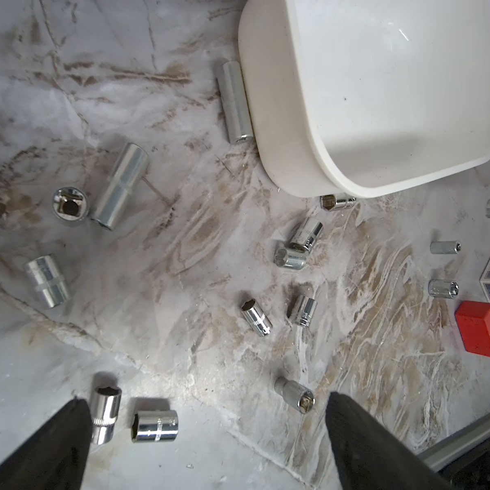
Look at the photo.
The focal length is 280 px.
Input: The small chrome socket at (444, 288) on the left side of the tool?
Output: no
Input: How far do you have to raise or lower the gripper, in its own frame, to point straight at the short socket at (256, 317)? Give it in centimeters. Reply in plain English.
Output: Move the gripper 3.9 cm down.
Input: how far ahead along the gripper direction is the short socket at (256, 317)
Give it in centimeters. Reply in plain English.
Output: 9.5 cm in the pointing direction.
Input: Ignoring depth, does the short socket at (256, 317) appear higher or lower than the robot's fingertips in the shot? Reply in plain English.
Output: In the shot, the short socket at (256, 317) appears higher than the robot's fingertips.
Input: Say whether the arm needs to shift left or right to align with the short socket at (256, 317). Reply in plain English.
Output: The answer is right.
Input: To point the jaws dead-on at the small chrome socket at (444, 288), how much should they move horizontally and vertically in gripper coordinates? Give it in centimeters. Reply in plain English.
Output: Move 26.0 cm right and 8.1 cm down.
